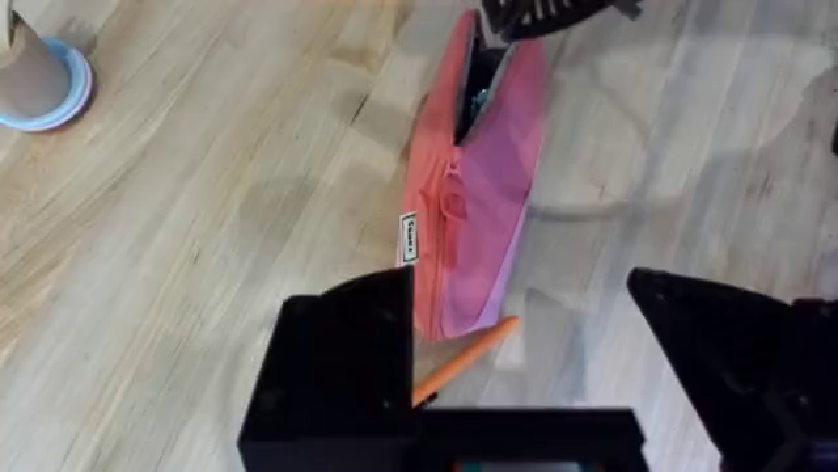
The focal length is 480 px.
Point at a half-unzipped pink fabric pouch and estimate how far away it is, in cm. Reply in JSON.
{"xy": [469, 176], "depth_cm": 30.5}
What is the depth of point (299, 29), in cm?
41.2
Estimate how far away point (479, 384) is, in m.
0.352
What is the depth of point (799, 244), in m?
0.390
